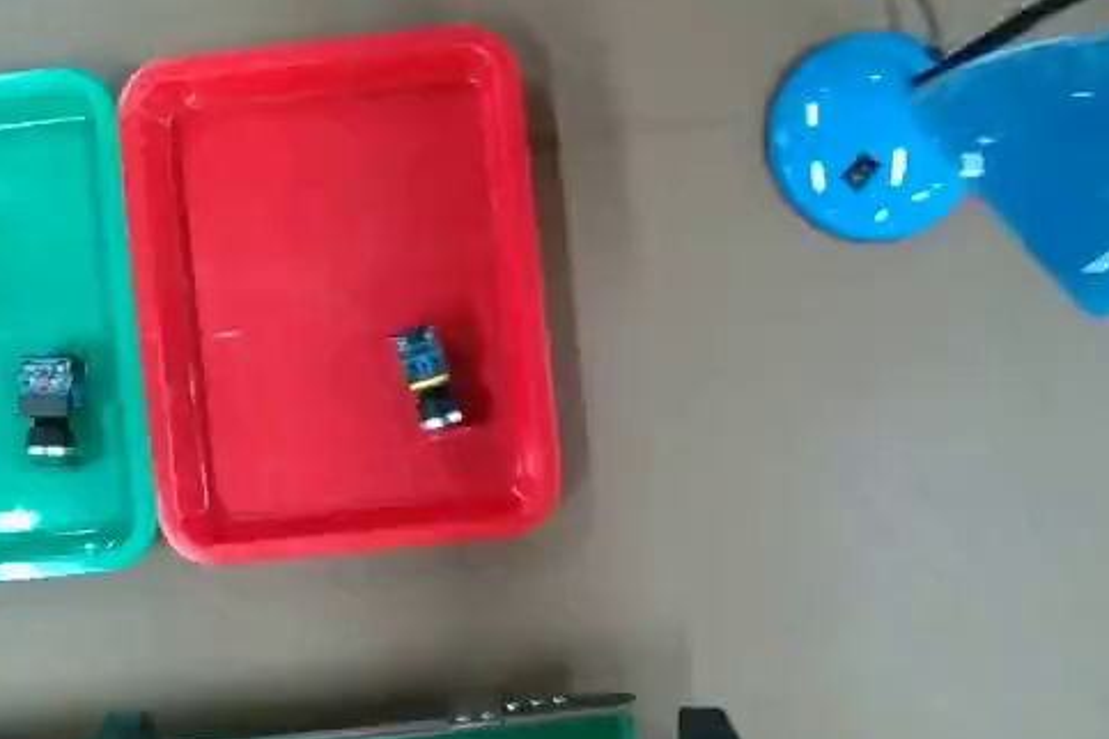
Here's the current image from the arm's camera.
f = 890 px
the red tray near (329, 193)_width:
10.3 inches
